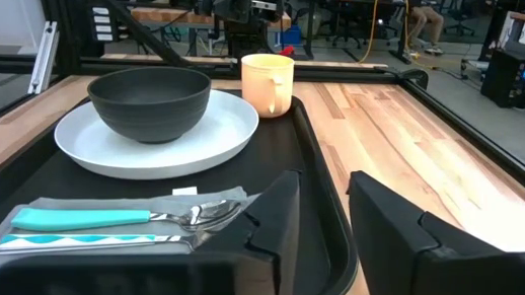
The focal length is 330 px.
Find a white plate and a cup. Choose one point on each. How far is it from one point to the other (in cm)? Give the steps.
White plate: at (113, 155), depth ≈ 39.9 cm
Cup: at (273, 69), depth ≈ 49.4 cm
Gap across the image ≈ 22.4 cm
Depth gap = 49.4 − 39.9 = 9.5 cm
Straight-line distance = √(gap across the image² + depth gap²) = √(22.4² + 9.5²) = 24.3 cm
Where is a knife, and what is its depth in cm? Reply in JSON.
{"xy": [15, 243], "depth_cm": 26.2}
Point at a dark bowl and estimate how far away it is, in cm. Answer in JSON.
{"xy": [142, 118], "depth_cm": 37.2}
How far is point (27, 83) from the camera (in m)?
0.621
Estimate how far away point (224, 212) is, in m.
0.317
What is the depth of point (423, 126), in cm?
56.6
